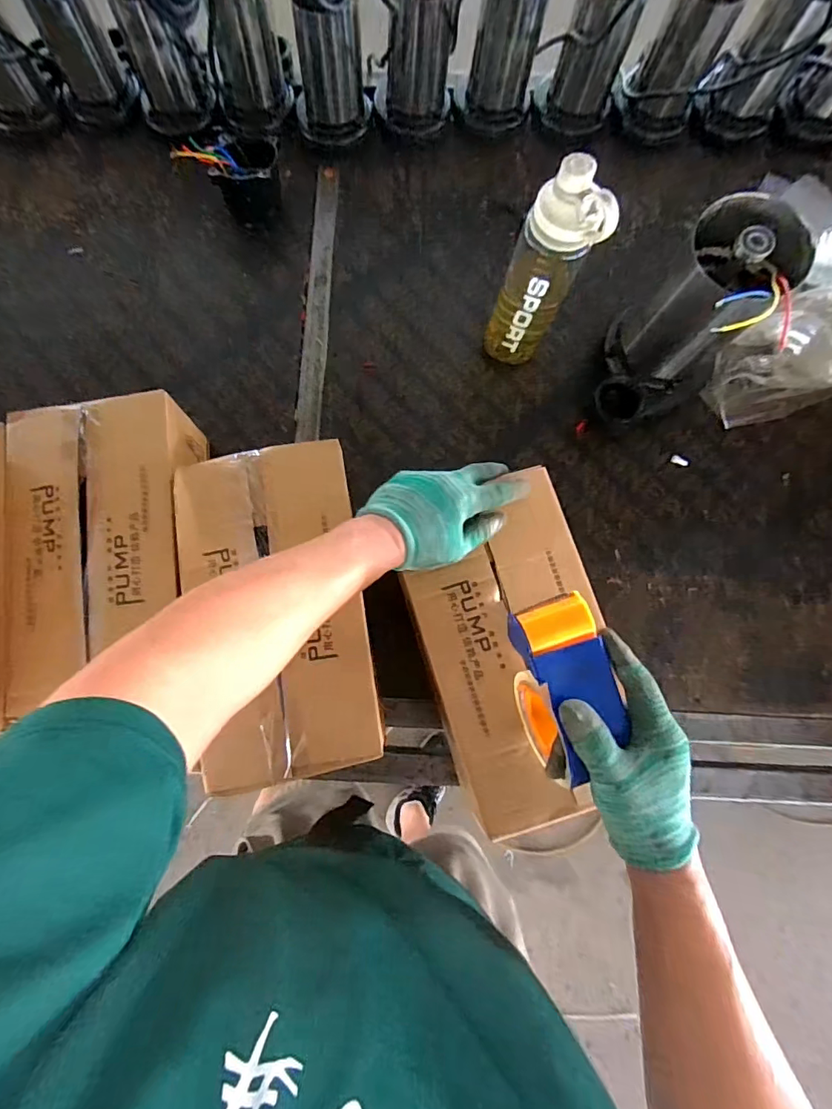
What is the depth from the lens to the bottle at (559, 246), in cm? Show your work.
Opposite edges: (597, 167), (482, 342)
Physical size across the view: about 25.5 cm
Size in the image = sqrt((597 - 482)^2 + (342 - 167)^2) = 209 px
Focal length: about 480 px
Distance from the camera = focal length * physical size / size in the image = 480 * 25.5 / 209 = 58.6 cm
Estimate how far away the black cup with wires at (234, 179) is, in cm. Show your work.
Opposite edges: (170, 157), (277, 157)
Physical size across the view: about 16.0 cm
Size in the image = 277 - 170 = 107 px
Distance from the camera = focal length * physical size / size in the image = 480 * 16.0 / 107 = 71.8 cm
